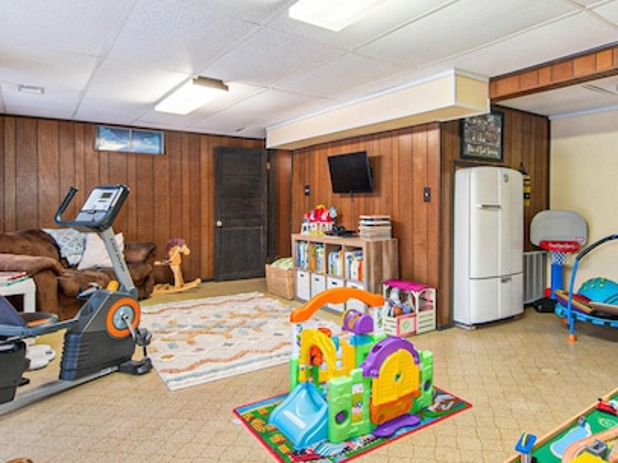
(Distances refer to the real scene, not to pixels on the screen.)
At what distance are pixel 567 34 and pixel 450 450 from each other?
8.69ft

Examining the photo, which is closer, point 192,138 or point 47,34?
point 47,34

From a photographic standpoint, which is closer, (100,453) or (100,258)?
(100,453)

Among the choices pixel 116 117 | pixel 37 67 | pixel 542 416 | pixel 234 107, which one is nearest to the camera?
pixel 542 416

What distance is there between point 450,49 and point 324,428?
8.63 feet

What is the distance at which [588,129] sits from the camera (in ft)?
16.5

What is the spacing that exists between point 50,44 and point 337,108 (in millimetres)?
2793

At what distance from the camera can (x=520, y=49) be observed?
3.02 meters

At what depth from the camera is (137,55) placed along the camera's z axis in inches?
140

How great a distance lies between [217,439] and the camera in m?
2.72

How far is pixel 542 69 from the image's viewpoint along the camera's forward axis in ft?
11.0

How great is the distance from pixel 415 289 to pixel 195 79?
288 cm

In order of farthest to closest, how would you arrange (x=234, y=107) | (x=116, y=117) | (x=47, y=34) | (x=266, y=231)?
(x=266, y=231) > (x=116, y=117) > (x=234, y=107) > (x=47, y=34)

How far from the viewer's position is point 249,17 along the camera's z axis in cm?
272

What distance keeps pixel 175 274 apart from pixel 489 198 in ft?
15.1

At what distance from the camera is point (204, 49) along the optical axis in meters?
3.34

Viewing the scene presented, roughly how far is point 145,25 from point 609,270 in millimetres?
5241

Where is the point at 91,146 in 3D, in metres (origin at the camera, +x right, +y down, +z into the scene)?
(-2.97, -1.22, 6.77)

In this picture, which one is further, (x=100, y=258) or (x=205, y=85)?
(x=100, y=258)

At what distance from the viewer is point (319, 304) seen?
112 inches

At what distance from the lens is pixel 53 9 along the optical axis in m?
2.75

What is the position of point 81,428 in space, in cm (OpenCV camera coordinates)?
(-129, 113, 295)

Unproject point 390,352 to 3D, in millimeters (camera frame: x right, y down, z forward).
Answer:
(493, 705, 2657)
